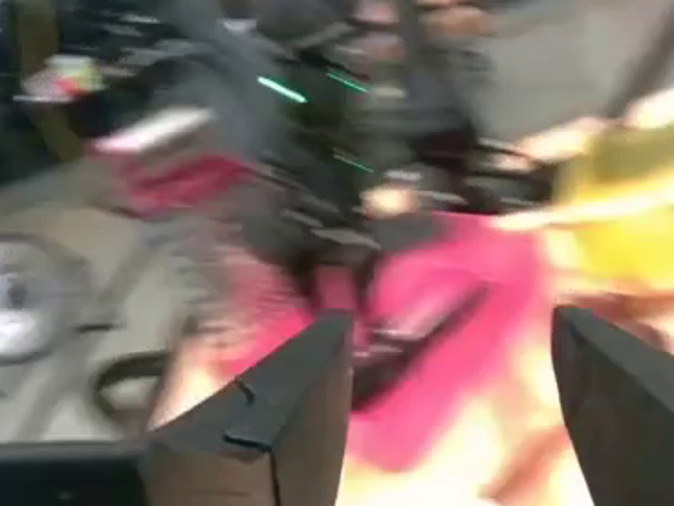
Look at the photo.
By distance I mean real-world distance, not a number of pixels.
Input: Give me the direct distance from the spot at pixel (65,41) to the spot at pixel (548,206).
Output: 439.9 cm
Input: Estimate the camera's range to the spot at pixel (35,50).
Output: 428.0 cm
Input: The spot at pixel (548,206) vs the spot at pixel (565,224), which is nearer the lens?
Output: the spot at pixel (565,224)
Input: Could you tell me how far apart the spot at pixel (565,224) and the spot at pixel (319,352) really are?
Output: 46.0 cm
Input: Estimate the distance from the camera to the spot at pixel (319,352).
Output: 8.6 cm
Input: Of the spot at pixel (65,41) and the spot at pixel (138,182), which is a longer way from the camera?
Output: the spot at pixel (65,41)
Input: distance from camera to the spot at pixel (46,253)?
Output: 287.0 cm
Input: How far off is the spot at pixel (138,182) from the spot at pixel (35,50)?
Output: 437.9 cm
